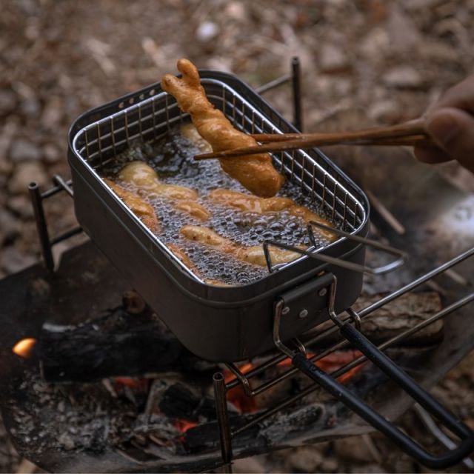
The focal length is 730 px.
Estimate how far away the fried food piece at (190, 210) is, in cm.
185.1
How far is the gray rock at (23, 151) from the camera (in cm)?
331.2
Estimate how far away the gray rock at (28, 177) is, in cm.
321.3
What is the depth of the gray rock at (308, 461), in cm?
229.3
